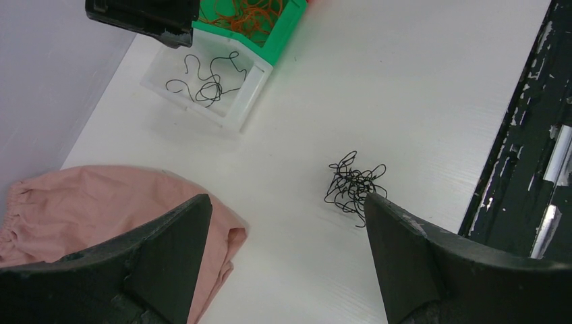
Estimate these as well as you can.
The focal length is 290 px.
Input: To set a cup down right next to the pink cloth near (76, 206), which side of the image should it go on, right or left?
Options: left | right
Output: left
Input: After turning this image 90 degrees to the left, is the pink cloth near (76, 206) in the bottom or top half?
Options: top | bottom
Output: bottom
